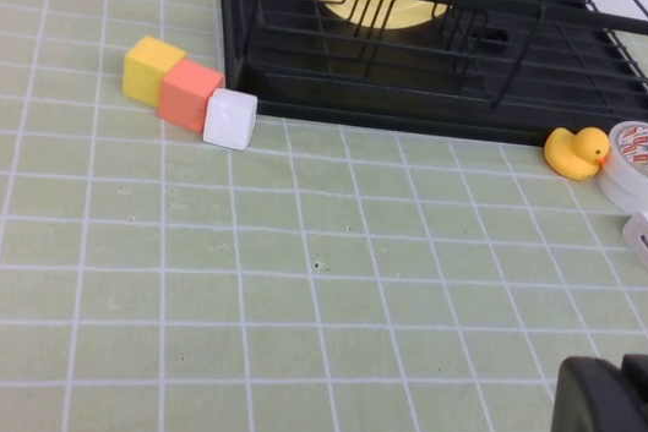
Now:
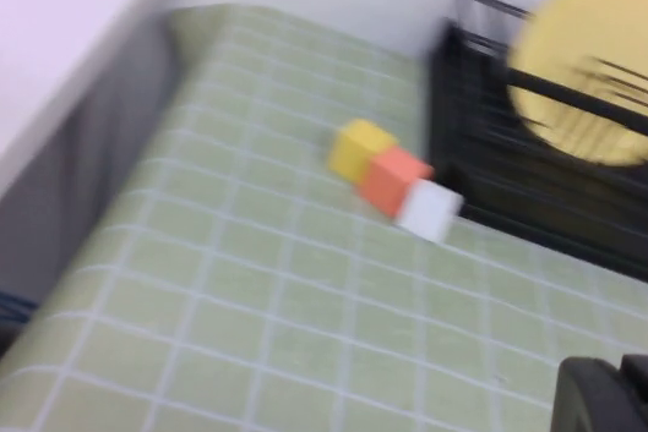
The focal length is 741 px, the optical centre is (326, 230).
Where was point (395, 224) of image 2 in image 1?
[201, 140]
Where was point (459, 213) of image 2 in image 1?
[265, 113]
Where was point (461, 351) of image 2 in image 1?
[279, 251]
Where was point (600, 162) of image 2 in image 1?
[396, 27]
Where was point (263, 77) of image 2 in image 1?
[37, 10]
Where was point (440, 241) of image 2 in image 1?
[248, 146]
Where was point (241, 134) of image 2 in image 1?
[21, 80]
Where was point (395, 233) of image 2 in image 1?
[202, 149]
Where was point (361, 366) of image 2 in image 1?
[181, 292]
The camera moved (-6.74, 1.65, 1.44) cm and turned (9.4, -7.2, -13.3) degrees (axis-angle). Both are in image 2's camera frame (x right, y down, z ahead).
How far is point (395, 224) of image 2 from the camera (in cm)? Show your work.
Same point in image 1: (201, 140)
Lens distortion: small
Corrected for the turn = (201, 140) rotated by (-9.4, 7.2, 13.3) degrees = (305, 246)
Shift in x = 305 - 395 = -90 px
Pixels from centre = 305 - 326 = -21 px
Depth = (focal length * move right - pixels from centre * move ahead) / shift = (741 * (-6.74) - (-21) * 1.44) / (-90) = (-4994.34 - (-30.24)) / (-90) = -4964.1 / (-90) = 55.2 cm
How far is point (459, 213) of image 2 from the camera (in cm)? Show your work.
Same point in image 1: (265, 113)
Lens distortion: small
Corrected for the turn = (265, 113) rotated by (-9.4, 7.2, 13.3) degrees = (372, 235)
Shift in x = 372 - 459 = -87 px
Pixels from centre = 372 - 326 = 46 px
Depth = (focal length * move right - pixels from centre * move ahead) / shift = (741 * (-6.74) - 46 * 1.44) / (-87) = (-4994.34 - 66.24) / (-87) = -5060.58 / (-87) = 58.2 cm
